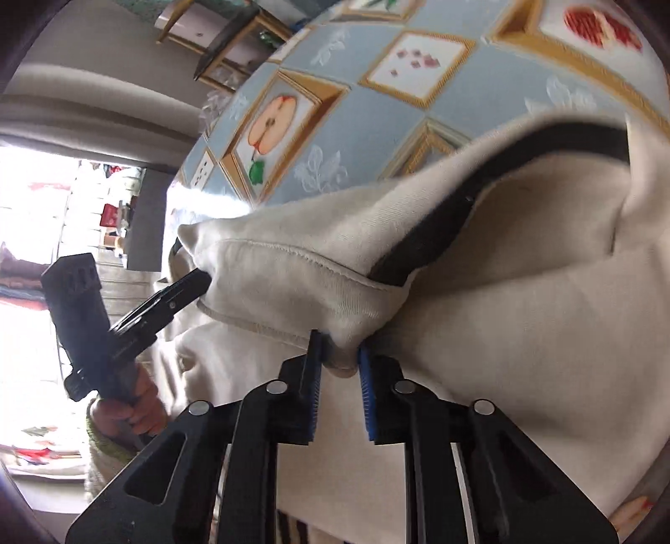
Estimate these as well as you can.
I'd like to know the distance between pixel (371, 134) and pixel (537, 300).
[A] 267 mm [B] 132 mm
B
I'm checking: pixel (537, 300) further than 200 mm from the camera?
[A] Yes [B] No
B
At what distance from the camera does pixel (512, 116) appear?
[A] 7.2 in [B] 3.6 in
B
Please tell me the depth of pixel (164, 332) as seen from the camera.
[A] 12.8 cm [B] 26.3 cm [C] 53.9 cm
B
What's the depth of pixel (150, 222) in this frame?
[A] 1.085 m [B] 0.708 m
A
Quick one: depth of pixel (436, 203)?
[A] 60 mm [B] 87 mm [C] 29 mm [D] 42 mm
B
